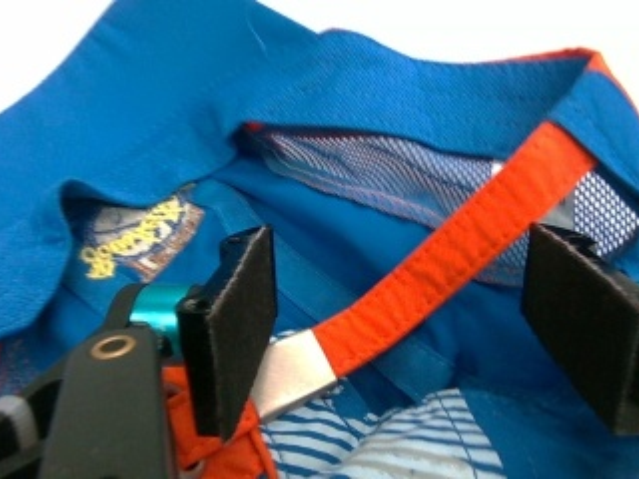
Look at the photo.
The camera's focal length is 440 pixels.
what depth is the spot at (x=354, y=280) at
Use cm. 11.7 cm
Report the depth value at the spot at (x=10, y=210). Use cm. 16.9 cm
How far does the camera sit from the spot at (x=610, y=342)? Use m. 0.068 m
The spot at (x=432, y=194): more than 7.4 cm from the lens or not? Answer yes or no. yes
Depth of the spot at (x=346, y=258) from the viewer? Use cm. 11.8 cm
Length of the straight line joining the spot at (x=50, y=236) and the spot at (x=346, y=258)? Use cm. 9.4 cm
